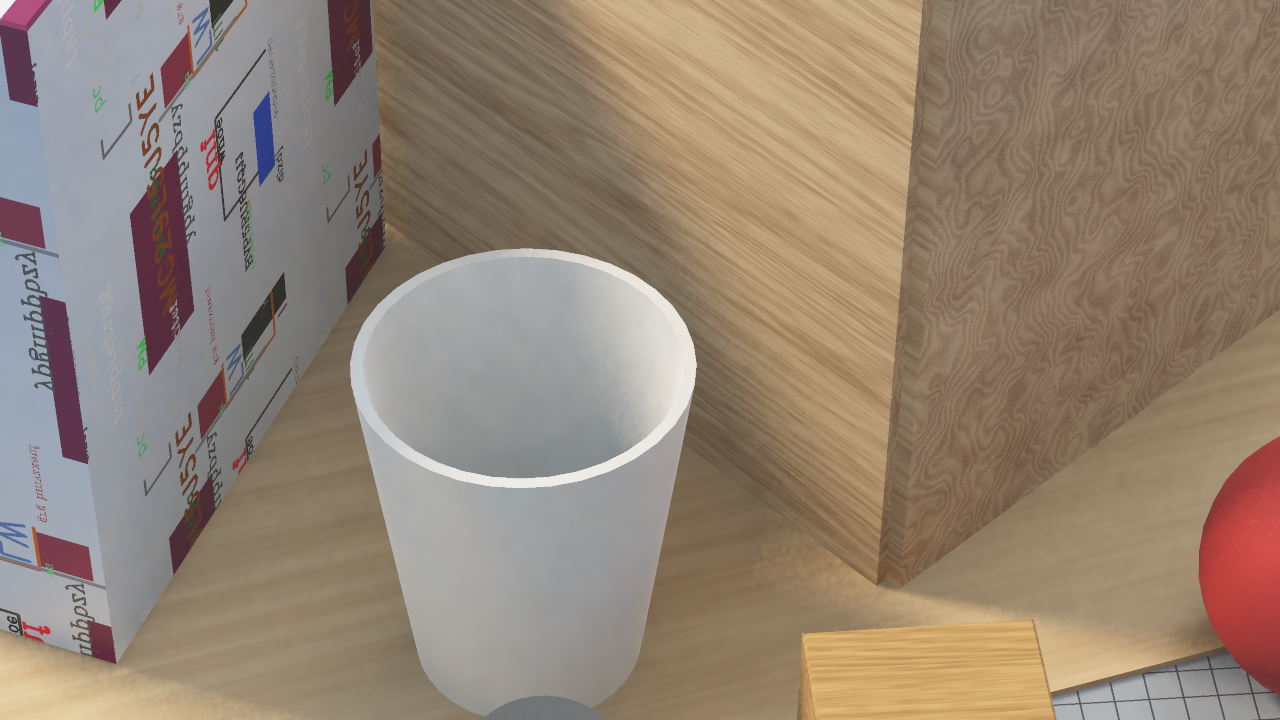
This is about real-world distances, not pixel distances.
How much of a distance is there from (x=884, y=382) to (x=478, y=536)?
0.366 feet

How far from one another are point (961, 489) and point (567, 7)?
15.7 centimetres

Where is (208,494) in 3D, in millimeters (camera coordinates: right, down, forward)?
(-111, 35, 917)

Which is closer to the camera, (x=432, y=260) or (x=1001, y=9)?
(x=1001, y=9)

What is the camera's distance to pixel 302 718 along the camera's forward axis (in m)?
0.875

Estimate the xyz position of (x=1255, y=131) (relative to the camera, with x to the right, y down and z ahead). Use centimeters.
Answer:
(15.9, -5.9, 91.7)

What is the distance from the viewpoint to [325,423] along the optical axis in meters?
0.949

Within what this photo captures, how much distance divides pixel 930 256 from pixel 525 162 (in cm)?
14.7

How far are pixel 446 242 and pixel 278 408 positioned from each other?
0.073m

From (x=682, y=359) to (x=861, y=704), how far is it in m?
0.091

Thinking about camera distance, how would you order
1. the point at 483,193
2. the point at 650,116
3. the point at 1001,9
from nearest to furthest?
the point at 1001,9 → the point at 650,116 → the point at 483,193

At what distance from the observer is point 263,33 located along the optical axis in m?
0.873

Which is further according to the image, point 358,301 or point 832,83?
point 358,301

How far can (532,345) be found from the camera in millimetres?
871

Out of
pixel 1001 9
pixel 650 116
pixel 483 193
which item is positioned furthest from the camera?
pixel 483 193

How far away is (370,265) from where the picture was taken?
0.991 meters

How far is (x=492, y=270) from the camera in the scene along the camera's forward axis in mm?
857

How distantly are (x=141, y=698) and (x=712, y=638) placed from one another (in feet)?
0.469

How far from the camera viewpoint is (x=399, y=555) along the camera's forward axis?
849mm

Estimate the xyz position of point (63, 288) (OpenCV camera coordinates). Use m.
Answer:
(-0.129, -0.016, 0.798)

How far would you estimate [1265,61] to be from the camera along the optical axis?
90.0 centimetres

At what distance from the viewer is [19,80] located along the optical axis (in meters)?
0.758
